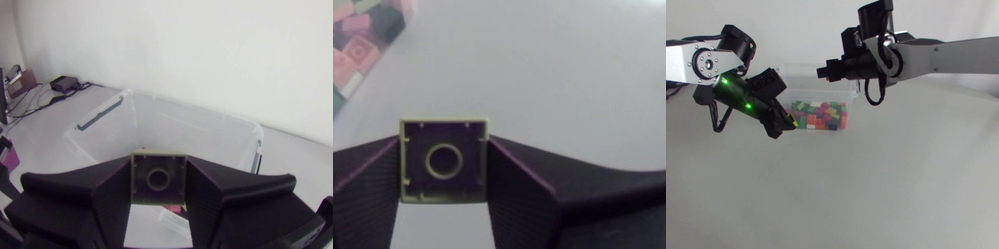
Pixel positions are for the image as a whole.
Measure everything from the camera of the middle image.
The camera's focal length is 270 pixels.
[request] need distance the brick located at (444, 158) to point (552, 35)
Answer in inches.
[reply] 10.3in.
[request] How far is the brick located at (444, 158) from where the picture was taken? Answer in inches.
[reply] 3.7in.
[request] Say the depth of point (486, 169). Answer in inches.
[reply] 3.8in.
